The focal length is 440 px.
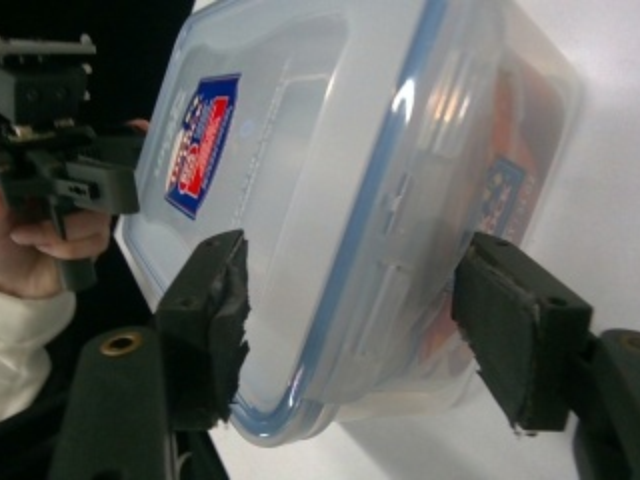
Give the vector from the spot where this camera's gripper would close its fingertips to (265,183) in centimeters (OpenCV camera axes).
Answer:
(-2.2, -2.2, 0.4)

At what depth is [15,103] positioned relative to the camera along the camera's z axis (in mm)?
237

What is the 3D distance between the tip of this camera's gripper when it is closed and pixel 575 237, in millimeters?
62

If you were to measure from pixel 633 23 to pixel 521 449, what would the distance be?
0.119m

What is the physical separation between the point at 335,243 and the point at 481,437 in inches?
3.18

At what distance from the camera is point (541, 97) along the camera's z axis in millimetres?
119

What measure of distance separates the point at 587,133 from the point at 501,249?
6.2cm

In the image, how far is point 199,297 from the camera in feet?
0.242

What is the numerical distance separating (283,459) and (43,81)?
0.788 ft

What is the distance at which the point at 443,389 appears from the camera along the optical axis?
0.132m

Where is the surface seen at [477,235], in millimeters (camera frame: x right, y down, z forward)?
(33, -1, 91)

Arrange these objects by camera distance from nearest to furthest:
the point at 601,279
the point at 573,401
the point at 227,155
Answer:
the point at 573,401 < the point at 601,279 < the point at 227,155

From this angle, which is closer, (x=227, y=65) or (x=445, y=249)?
(x=445, y=249)

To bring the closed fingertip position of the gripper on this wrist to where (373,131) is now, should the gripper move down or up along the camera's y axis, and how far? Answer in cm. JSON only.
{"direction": "up", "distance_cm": 2.9}

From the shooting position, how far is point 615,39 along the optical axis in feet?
0.394

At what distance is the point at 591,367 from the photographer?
63 mm

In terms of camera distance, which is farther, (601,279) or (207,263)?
(601,279)

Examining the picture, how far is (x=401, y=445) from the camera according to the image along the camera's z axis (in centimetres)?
14.9

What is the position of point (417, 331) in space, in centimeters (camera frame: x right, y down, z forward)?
(2.1, 2.0, 9.6)

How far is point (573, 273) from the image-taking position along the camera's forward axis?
0.117m

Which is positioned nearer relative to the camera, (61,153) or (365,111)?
(365,111)

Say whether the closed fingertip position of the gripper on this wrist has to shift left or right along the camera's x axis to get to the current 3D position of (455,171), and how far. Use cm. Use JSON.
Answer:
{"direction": "right", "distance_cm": 2.0}

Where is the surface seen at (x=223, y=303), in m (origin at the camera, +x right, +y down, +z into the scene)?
(-0.018, 0.012, 0.080)

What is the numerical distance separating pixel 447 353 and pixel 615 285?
0.045m

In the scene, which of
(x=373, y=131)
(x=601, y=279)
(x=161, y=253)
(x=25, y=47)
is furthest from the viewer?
(x=25, y=47)

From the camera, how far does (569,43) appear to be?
0.130m

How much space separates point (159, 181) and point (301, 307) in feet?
0.409
